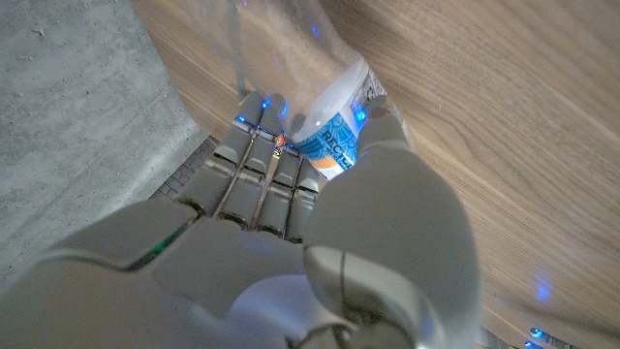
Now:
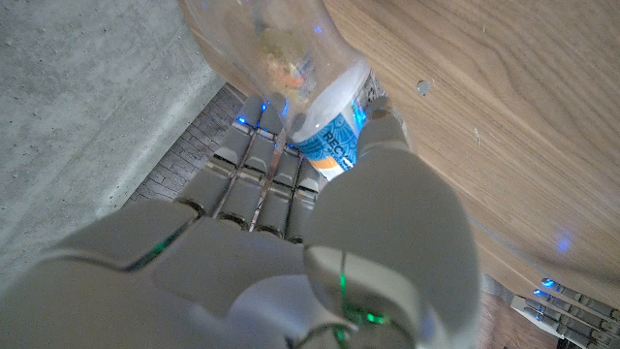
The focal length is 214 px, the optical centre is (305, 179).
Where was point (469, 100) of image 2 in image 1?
[436, 162]
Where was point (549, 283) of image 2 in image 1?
[538, 334]
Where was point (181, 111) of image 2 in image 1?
[161, 164]
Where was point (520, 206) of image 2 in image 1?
[498, 257]
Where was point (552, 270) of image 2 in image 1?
[539, 320]
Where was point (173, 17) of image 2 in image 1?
[160, 80]
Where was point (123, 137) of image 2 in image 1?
[94, 192]
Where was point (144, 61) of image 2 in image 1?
[126, 119]
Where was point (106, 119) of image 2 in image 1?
[76, 176]
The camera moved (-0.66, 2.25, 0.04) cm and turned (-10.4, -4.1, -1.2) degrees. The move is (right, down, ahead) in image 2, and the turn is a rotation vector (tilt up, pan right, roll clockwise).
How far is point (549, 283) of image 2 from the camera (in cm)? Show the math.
Same point in image 1: (538, 334)
Lens distortion: small, but non-square pixels can throw off triangulation
Depth by eye ≈ 53.3 cm
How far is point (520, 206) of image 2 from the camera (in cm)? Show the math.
Same point in image 1: (498, 257)
Lens distortion: small, but non-square pixels can throw off triangulation
Depth by eye ≈ 35.9 cm
